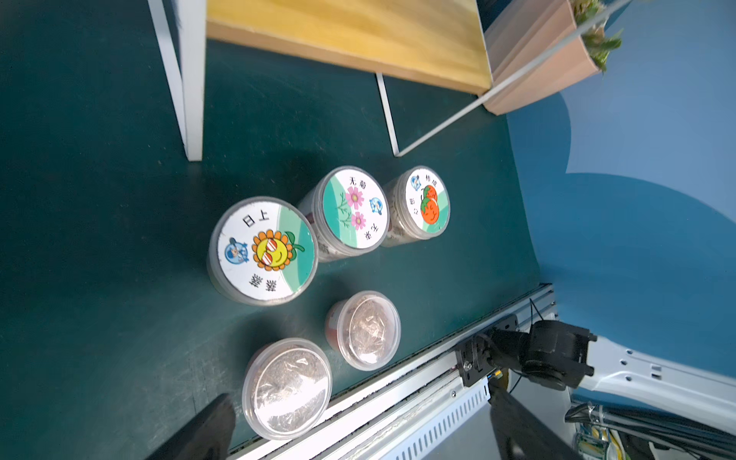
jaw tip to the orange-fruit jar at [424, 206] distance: 24.9 centimeters.
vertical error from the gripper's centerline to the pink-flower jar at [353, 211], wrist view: 0.2 centimeters up.
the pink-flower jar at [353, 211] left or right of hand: Left.
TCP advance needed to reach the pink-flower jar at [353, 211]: 17.9 centimeters.
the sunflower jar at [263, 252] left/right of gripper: Left.
